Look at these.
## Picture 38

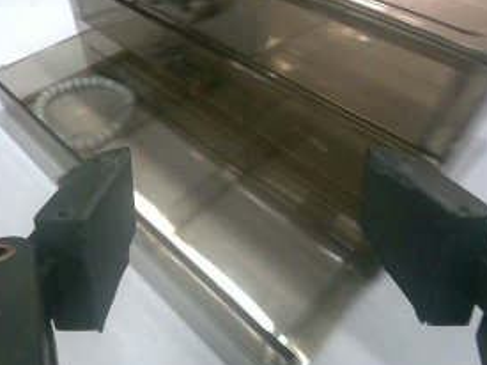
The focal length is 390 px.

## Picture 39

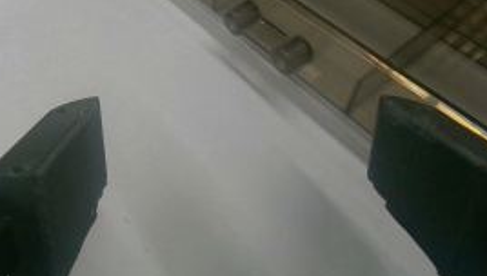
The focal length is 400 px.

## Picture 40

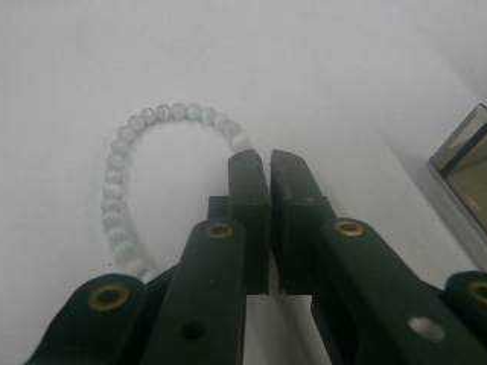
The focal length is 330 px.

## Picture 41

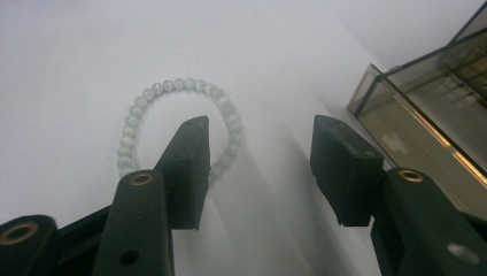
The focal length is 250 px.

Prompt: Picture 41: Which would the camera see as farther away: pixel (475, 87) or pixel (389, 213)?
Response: Pixel (475, 87)

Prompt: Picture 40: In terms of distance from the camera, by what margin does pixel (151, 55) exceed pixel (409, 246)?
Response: About 3.8 cm

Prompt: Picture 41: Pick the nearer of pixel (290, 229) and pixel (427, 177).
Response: Pixel (427, 177)

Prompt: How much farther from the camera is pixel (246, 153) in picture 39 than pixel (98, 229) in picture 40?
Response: 2.9 cm

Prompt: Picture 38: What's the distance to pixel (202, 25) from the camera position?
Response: About 16.7 cm

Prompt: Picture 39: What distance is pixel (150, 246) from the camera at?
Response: About 11.2 cm

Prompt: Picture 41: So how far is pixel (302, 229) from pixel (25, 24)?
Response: About 20.4 cm

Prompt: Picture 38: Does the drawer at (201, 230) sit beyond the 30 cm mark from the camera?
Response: Nope

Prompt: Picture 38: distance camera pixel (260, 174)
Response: About 21.0 cm

